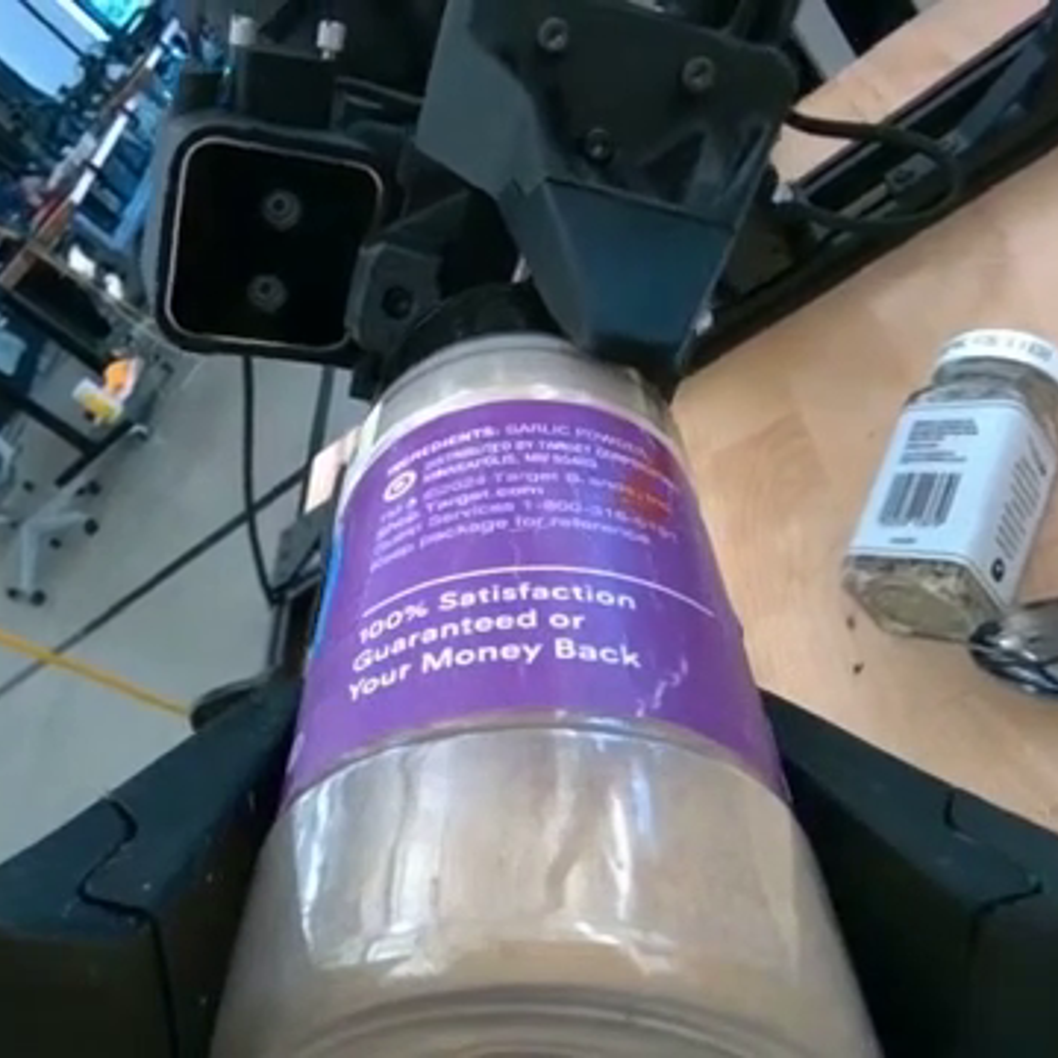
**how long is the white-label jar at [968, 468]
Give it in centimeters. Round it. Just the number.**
11

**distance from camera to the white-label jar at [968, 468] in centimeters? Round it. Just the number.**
31

